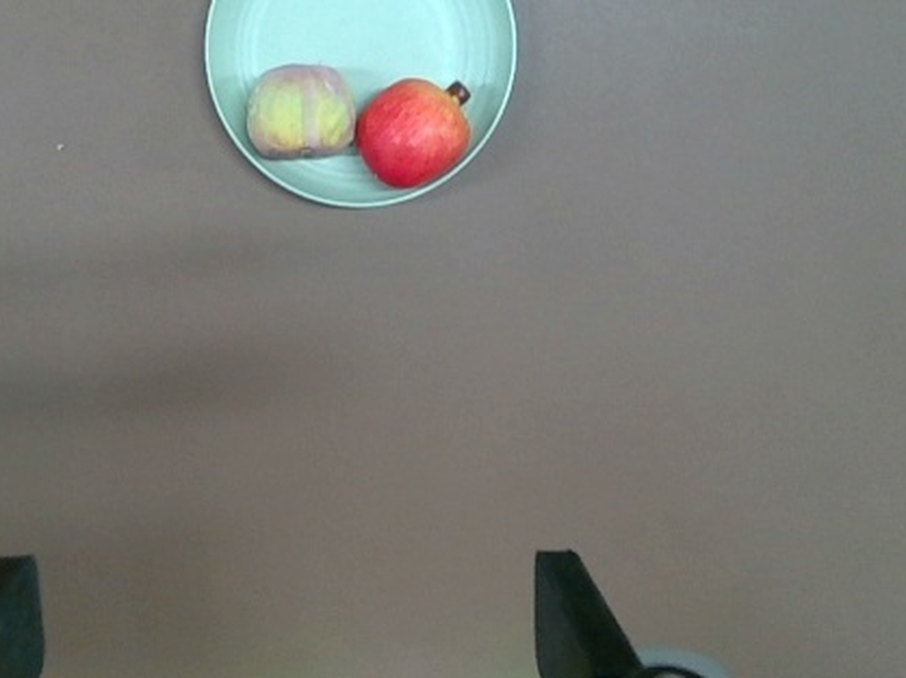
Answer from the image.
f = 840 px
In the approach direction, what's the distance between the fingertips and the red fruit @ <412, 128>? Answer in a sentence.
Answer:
Counting only the direction the gripper points, the red fruit @ <412, 128> is ahead of the jaw tips by 416 mm.
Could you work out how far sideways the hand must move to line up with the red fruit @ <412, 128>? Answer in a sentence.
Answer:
Measured left/right from the fingertips, the red fruit @ <412, 128> sits 61 mm right.
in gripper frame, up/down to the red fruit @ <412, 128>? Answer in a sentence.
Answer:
The up/down offset of the red fruit @ <412, 128> from the tool axis, in the gripper's own frame, is 103 mm up.
